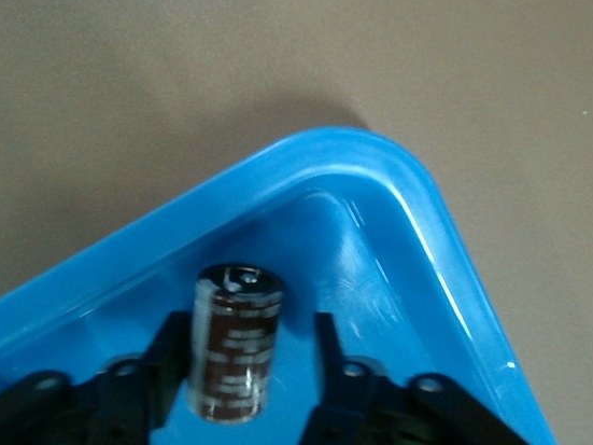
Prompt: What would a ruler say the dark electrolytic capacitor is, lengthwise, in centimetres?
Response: ~5 cm

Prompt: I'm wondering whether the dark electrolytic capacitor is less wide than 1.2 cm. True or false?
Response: False

